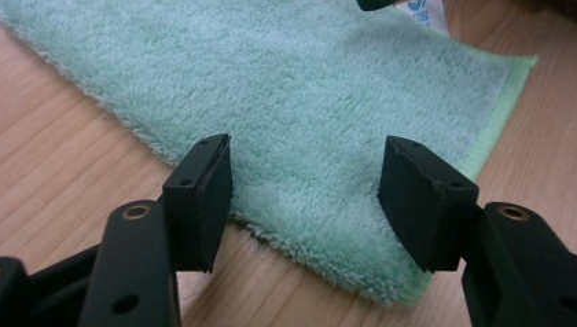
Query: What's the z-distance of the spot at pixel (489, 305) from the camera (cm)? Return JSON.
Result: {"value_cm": 6}
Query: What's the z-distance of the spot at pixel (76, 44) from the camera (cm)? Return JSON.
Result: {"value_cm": 13}
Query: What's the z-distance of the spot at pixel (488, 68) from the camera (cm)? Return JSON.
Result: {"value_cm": 15}
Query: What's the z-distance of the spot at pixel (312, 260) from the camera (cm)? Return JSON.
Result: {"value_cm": 10}
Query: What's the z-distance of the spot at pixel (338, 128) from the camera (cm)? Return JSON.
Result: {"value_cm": 12}
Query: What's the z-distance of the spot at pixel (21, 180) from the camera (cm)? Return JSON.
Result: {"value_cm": 10}
